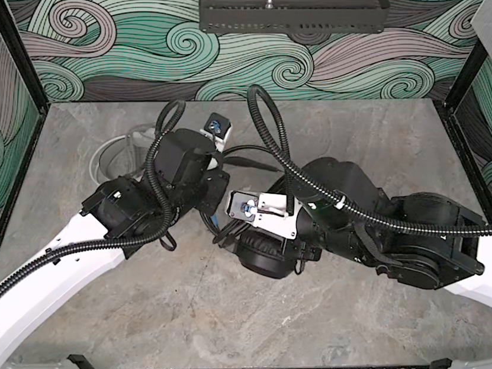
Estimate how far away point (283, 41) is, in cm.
116.3
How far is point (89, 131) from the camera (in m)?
1.183
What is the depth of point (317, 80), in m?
1.239
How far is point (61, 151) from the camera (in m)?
1.143
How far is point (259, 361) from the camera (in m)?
0.802
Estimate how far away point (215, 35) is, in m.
1.135
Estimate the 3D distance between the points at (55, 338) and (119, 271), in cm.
16.8
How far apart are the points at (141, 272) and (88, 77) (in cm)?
58.3
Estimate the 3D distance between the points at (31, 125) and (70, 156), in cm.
20.6
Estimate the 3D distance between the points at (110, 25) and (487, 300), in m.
0.993
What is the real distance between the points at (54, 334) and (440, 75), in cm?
116.5
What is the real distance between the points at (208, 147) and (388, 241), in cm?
23.4
